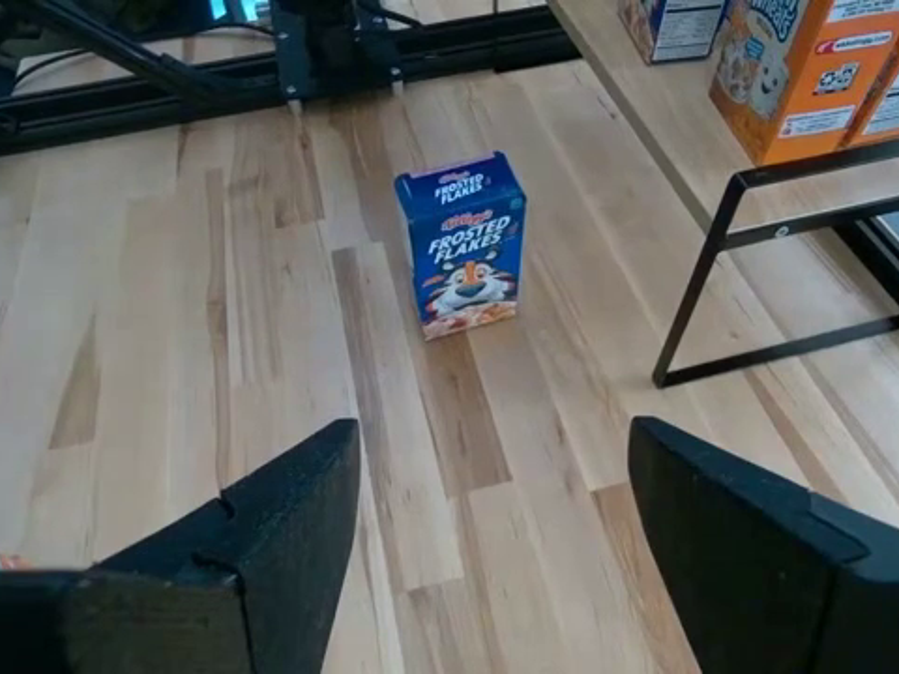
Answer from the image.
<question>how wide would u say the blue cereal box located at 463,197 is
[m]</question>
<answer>0.072m, roughly.</answer>
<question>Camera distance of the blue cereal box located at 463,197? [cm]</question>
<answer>It's 36.0cm away.</answer>
